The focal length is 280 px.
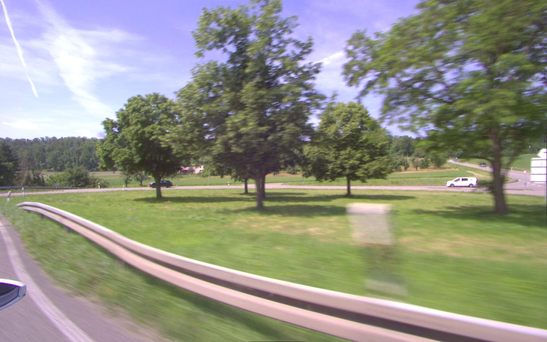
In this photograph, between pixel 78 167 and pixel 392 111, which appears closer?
pixel 392 111

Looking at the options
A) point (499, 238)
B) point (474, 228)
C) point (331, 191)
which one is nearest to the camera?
point (499, 238)

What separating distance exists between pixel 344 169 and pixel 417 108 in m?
23.3

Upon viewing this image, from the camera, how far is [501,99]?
1097 centimetres

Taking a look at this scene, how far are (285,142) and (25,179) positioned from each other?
216ft

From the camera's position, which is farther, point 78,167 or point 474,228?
point 78,167

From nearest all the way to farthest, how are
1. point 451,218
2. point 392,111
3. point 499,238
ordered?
point 499,238 < point 392,111 < point 451,218

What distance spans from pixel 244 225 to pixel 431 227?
7.62 meters

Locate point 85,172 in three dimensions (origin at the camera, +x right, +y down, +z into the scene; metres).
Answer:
(-44.52, -0.78, 66.17)

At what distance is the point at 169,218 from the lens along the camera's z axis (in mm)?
12981

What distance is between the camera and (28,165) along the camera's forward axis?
56.7 meters

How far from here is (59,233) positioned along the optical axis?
22.1 feet

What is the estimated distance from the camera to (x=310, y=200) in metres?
29.1

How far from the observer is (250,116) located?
553 inches

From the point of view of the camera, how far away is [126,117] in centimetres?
2680

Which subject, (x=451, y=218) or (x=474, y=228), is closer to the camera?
(x=474, y=228)

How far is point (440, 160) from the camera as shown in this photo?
1909 centimetres

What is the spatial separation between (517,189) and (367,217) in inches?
2160

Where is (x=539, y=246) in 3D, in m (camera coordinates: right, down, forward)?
(7.40, 1.88, 7.79)

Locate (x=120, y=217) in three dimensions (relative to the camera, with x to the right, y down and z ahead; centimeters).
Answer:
(-634, 162, 1158)

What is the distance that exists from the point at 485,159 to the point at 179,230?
18377 mm

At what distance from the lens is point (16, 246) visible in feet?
20.8

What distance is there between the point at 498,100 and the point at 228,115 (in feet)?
40.9
